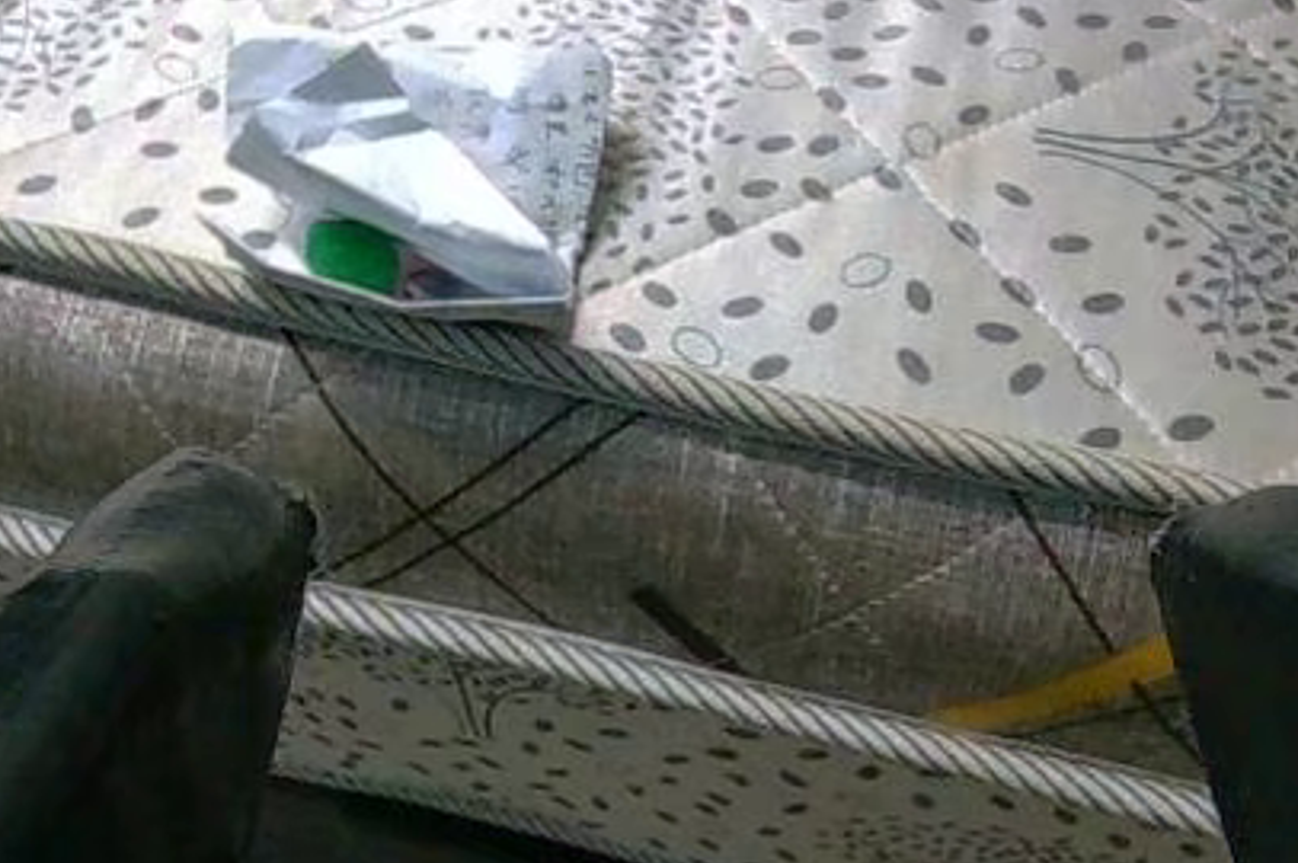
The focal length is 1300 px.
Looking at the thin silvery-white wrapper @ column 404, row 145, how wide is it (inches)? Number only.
2.8
